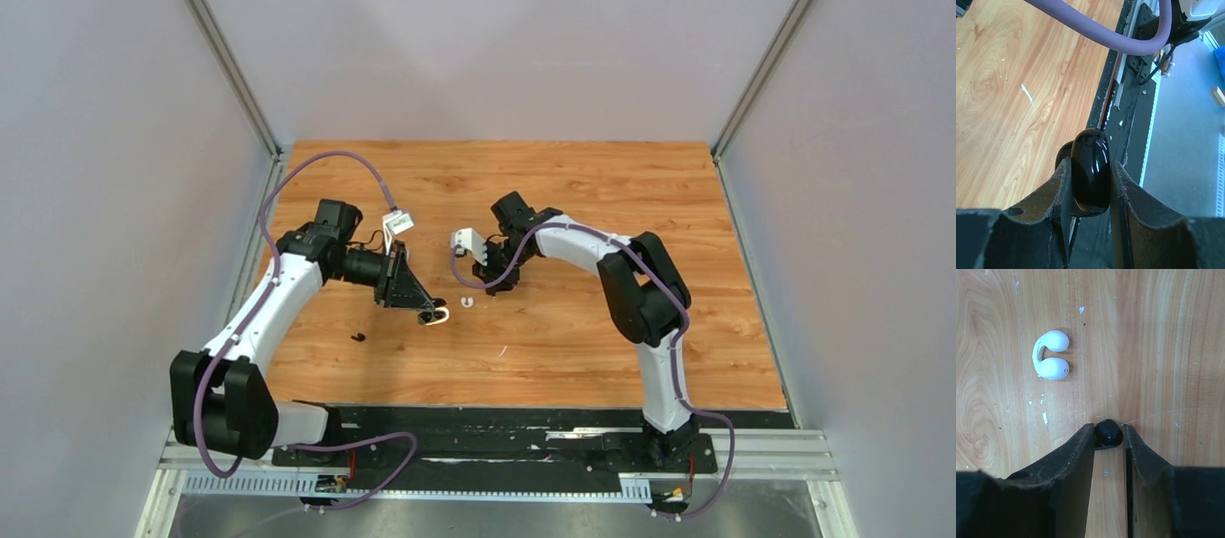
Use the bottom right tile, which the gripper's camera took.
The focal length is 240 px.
How far is the white C-shaped earbud at (1053, 369) from my fingertips?
A) 0.049 m B) 0.107 m
A

Estimate the straight-line distance from the gripper tips to the tiny black earbud at (1108, 432).
0.003 m

